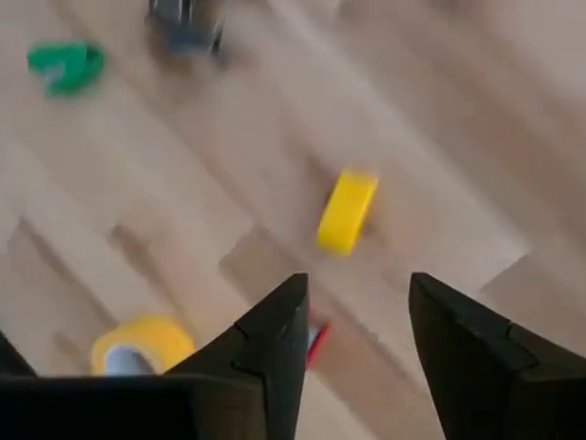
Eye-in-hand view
Input: which is nearer, the small yellow stapler located at column 348, row 209 or the surface at column 155, row 126
Output: the small yellow stapler located at column 348, row 209
Input: What distance separates the surface at column 372, row 352 from the small yellow stapler located at column 348, row 209 in centimeters?
Output: approx. 8.7 cm
Input: Would you say the surface at column 188, row 334 sits under 40 cm away from the camera?
Output: yes
Input: Between the surface at column 372, row 352 and the surface at column 359, row 186, which is nearer the lens?
Output: the surface at column 359, row 186
Input: Find the distance between the surface at column 94, row 80 and the camera. In centimeters, please.
Output: approx. 24.5 cm
Input: Estimate how far from the lens the surface at column 7, row 242 is. In centimeters, please.
Output: approx. 29.9 cm
Input: How far does the surface at column 188, row 334 sit from the surface at column 155, row 126 in centimeters?
Output: approx. 12.8 cm
Input: The surface at column 528, row 22 is how far from the camera in centimeters?
Output: approx. 16.0 cm
